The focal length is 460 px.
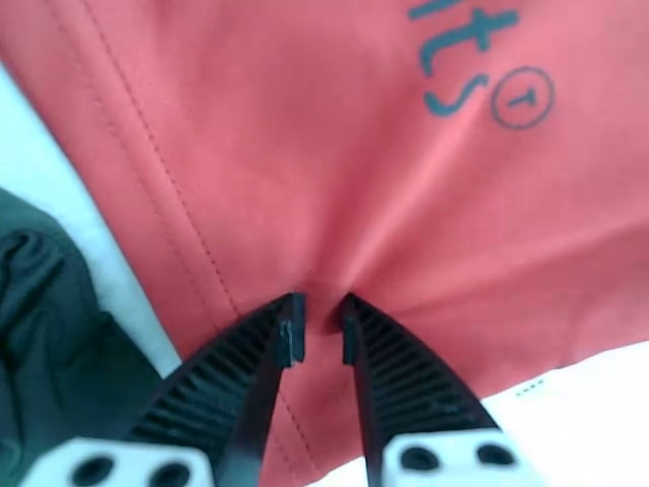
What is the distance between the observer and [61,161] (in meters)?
0.103

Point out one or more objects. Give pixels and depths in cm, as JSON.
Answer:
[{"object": "red shirt", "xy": [304, 152], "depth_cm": 10.9}]

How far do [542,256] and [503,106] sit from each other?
1.57 inches

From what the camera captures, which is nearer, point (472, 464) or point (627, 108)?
point (472, 464)

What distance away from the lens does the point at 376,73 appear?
4.17 inches

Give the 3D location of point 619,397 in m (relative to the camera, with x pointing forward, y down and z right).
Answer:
(0.128, 0.043, 0.082)

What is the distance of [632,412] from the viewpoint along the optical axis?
13.0cm

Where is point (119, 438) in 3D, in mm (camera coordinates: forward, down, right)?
(79, 34, -35)

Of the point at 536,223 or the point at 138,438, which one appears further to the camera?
the point at 536,223

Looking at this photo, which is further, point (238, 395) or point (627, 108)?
point (627, 108)

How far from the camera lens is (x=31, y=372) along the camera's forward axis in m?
0.103

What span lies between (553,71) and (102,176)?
0.355ft

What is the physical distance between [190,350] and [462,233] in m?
0.076

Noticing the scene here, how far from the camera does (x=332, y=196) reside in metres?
0.111

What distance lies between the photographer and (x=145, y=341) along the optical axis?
0.120 metres

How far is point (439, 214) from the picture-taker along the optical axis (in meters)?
0.114

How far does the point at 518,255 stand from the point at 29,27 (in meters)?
0.124

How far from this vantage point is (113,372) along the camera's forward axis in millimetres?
114
